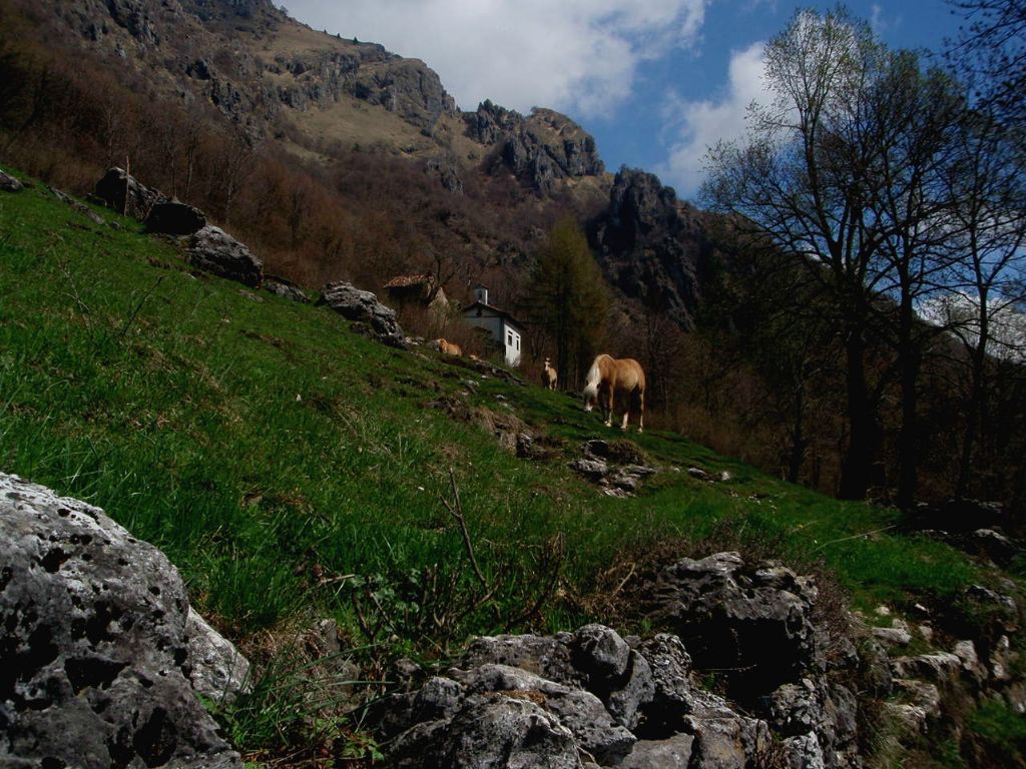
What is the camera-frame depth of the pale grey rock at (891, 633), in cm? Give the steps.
Edges: (871, 627), (911, 638)
Real span across the line of sight ~ 40.3 cm
Span in the image = sqrt((911 - 871)**2 + (638 - 627)**2) = 41 px
Focal length ~ 630 px
Depth = focal length * real span / span in the image = 630 * 40.3 / 41 = 619.2 cm
